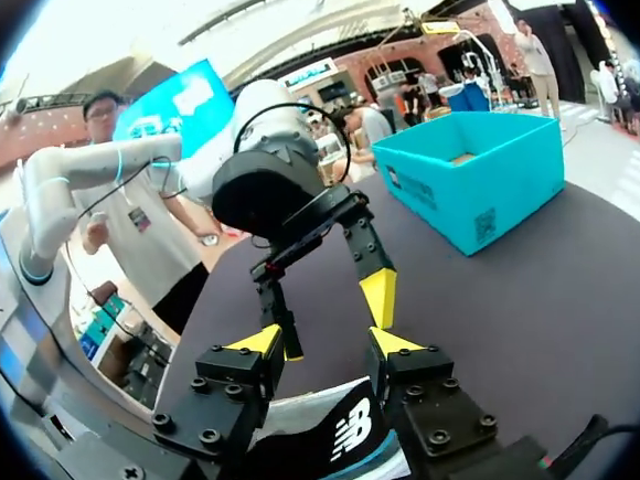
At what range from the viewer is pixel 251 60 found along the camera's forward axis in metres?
4.77

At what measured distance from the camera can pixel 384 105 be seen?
444.1cm

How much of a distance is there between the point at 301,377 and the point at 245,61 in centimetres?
706.4

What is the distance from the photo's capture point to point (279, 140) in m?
0.23

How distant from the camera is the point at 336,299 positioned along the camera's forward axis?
369 millimetres

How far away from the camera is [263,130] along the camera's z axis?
0.23 meters

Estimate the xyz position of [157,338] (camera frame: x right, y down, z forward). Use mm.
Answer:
(-1481, 878, 1588)

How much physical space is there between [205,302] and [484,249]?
667 mm

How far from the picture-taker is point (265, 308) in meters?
0.21

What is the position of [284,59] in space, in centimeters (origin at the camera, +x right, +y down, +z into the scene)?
(-103.4, -506.3, 500.4)

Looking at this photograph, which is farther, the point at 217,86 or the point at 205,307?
the point at 217,86

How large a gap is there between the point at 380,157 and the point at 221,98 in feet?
3.94

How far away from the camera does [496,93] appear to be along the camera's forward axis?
2.97 m

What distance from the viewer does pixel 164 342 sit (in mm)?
1634

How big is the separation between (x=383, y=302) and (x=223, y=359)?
10.2cm

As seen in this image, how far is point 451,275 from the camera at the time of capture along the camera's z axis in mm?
287

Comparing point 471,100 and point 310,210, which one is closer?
point 310,210

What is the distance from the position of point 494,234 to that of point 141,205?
1.10 m

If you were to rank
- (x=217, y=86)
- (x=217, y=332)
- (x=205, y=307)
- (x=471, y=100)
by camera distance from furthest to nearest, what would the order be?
(x=471, y=100), (x=217, y=86), (x=205, y=307), (x=217, y=332)

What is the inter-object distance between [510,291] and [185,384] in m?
0.56

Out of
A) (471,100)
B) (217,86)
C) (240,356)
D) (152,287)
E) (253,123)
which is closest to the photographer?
(240,356)

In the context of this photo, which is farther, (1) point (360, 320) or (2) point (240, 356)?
(1) point (360, 320)

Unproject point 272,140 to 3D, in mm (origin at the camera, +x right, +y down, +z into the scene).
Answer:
(-50, -104, 224)
